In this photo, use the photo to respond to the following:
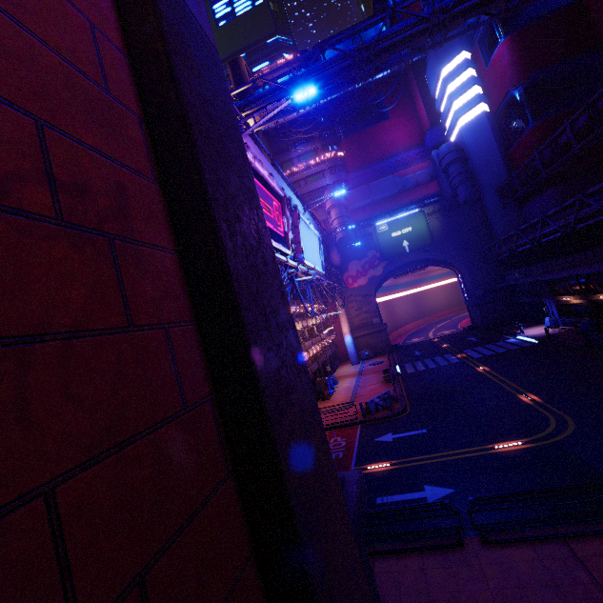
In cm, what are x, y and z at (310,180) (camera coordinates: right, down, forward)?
(171, -2330, 5861)

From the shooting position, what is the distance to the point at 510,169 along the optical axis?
38448 millimetres

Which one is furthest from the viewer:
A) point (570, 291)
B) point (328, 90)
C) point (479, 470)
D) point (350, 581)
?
point (328, 90)

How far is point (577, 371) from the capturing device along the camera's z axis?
738 inches

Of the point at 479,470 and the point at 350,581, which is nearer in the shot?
the point at 350,581

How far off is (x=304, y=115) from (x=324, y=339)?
4214 centimetres

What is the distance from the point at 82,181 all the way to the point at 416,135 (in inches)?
2512

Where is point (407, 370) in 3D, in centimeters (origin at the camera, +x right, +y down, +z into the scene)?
(1101, 712, 3165)

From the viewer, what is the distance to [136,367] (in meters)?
1.50

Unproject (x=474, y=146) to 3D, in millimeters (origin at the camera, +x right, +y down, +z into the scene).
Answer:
(23376, -20901, 40874)

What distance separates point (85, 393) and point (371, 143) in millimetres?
63739

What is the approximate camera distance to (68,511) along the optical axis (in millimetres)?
1052

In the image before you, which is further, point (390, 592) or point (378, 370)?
point (378, 370)

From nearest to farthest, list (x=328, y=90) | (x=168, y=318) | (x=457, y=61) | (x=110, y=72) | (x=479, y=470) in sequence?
1. (x=168, y=318)
2. (x=110, y=72)
3. (x=479, y=470)
4. (x=457, y=61)
5. (x=328, y=90)

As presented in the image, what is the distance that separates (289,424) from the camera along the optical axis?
2280 millimetres

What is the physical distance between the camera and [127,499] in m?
1.26

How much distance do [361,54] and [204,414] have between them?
26.2 metres

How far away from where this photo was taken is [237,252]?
7.53 ft

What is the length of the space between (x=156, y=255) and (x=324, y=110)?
6721 cm

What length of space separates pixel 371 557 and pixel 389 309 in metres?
55.9

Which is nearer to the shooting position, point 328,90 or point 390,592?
point 390,592

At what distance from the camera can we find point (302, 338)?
103 ft

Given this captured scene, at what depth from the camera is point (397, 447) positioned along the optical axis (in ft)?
51.7
